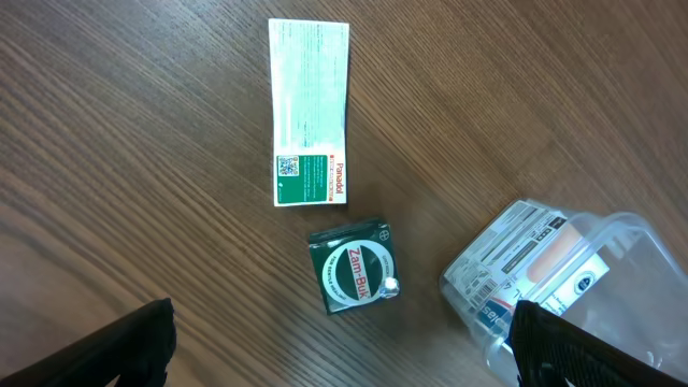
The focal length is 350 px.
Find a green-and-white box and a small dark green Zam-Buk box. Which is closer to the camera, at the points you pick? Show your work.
Green-and-white box: pixel (309, 43), depth: about 21.9 cm
Small dark green Zam-Buk box: pixel (352, 252), depth: about 25.8 cm
Compare the depths: 21.9 < 25.8
Closer to the camera: green-and-white box
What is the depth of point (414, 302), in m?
0.310
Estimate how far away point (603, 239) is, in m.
0.209
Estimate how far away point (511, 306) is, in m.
0.234
